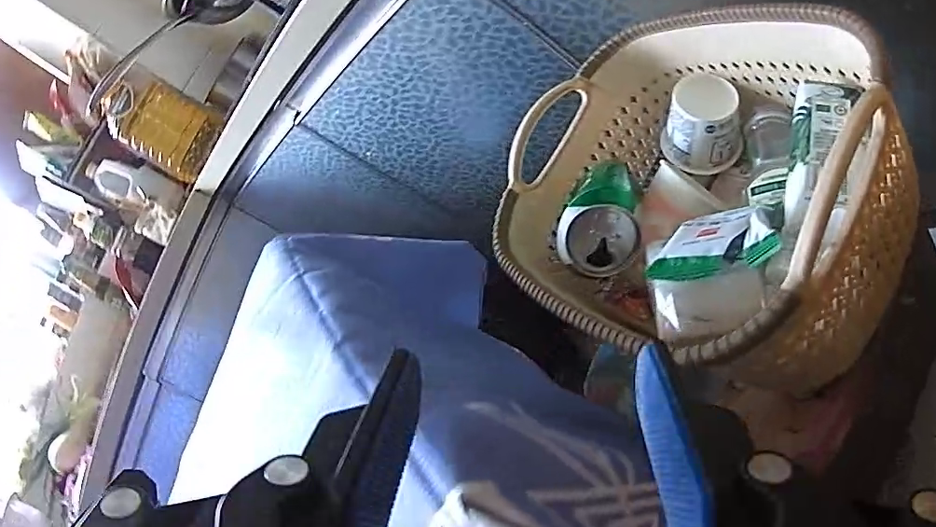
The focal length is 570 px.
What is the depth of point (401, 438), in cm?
9.4
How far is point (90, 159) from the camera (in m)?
1.107
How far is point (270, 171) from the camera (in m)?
0.883
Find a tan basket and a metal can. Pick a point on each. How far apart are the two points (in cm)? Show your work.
Tan basket: pixel (800, 35), depth ≈ 31.9 cm
Metal can: pixel (598, 237), depth ≈ 40.2 cm
Difference in the image plane ≈ 17.7 cm
Depth difference = 40.2 - 31.9 = 8.3 cm
Distance = √(difference in the image plane² + depth difference²) = √(17.7² + 8.3²) = 19.5 cm
